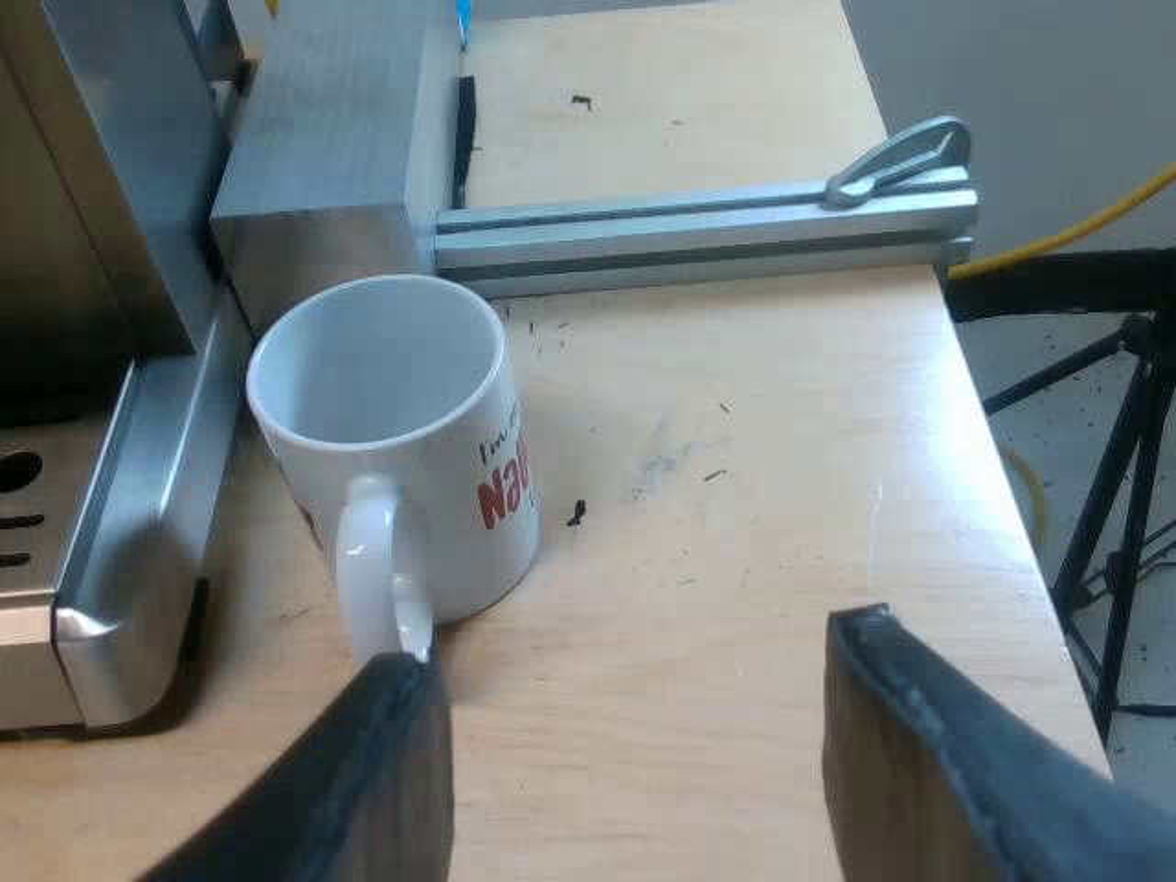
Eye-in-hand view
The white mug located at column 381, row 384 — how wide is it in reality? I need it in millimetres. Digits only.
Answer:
76
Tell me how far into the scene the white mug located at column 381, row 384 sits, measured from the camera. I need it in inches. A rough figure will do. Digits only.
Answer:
16
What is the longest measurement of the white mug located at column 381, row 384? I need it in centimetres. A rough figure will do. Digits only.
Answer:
12
